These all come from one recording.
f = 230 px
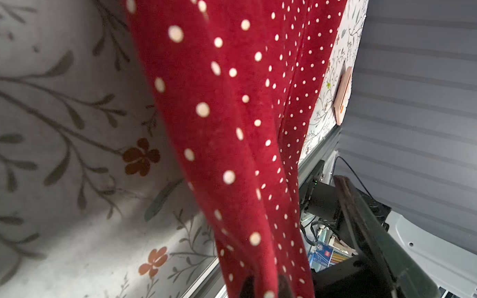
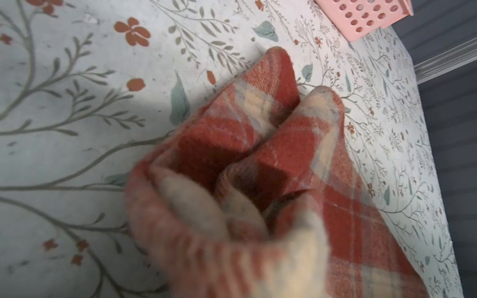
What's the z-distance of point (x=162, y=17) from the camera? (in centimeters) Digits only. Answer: 14.6
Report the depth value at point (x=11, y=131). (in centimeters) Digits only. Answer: 9.4
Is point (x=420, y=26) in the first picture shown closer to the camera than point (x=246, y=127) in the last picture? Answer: No
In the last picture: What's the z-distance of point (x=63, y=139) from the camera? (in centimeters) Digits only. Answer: 10.2
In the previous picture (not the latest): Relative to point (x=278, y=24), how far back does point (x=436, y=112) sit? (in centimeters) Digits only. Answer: 36.2
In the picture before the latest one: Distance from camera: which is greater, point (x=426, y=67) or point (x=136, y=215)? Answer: point (x=426, y=67)
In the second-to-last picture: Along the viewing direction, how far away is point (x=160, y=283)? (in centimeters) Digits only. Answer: 14.9
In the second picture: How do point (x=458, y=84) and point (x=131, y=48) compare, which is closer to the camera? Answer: point (x=131, y=48)
